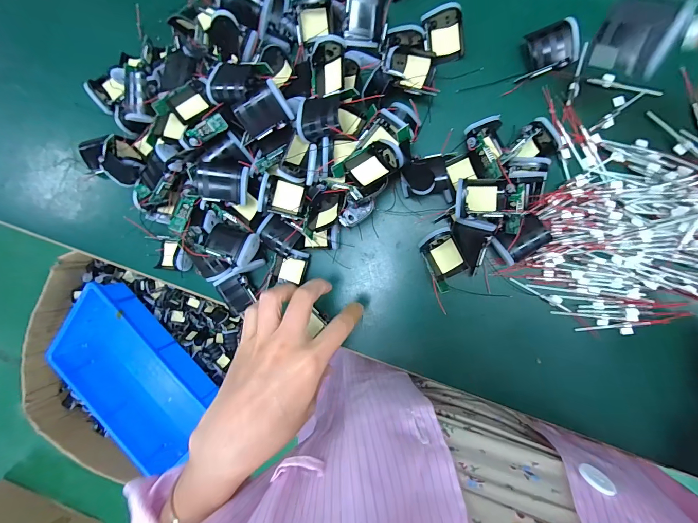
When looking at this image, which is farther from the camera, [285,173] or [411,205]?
[411,205]

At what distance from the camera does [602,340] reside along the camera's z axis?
0.985 ft

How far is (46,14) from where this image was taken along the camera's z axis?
456 millimetres

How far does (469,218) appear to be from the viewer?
0.288m

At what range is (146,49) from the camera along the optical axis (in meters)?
0.350

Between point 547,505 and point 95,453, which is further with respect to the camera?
point 95,453

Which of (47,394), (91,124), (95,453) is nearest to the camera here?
(91,124)

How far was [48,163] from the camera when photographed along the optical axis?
37.9 centimetres

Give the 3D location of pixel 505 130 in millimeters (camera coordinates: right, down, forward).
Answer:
(148, -124, 308)

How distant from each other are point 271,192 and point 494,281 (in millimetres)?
228

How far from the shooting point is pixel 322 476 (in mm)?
210

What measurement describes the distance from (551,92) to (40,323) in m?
1.179

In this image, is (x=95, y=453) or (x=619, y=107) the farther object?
(x=95, y=453)

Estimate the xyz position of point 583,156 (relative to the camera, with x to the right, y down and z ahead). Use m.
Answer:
(0.213, -0.096, 0.298)

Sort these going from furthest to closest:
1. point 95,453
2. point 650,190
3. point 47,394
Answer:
point 95,453, point 47,394, point 650,190

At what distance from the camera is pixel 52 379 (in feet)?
2.971

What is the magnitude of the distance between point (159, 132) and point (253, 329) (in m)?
0.221

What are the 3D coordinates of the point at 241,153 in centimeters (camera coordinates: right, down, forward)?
(-10.0, -10.1, 30.4)

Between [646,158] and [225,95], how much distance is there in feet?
1.215

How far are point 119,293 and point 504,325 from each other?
80.7 cm

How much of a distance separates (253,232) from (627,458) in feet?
1.328

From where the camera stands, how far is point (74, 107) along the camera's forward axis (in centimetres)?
43.5

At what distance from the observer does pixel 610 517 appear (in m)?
0.182
